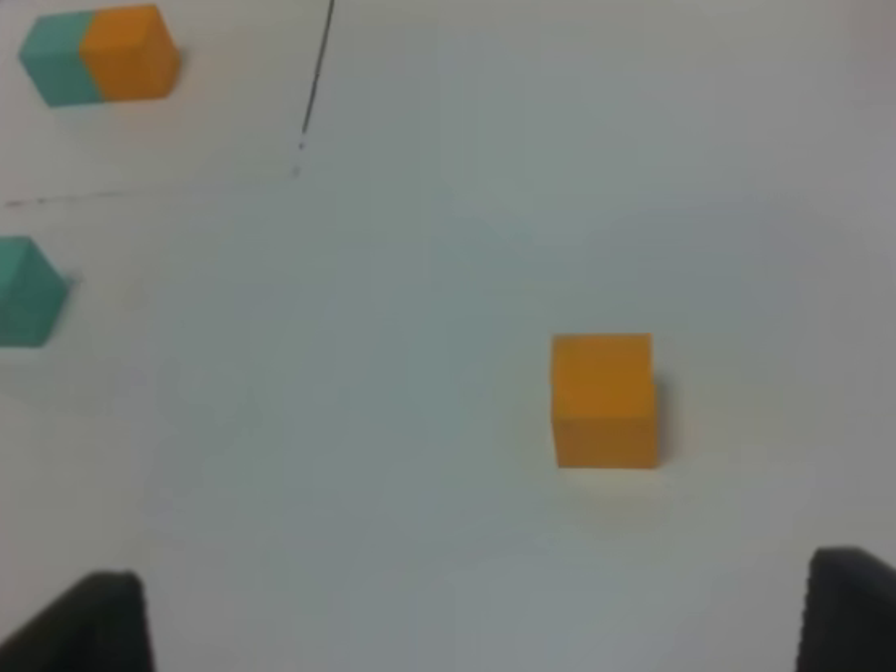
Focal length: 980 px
- the template vs the orange cube closest: orange cube
- the orange cube breadth (mm): 39
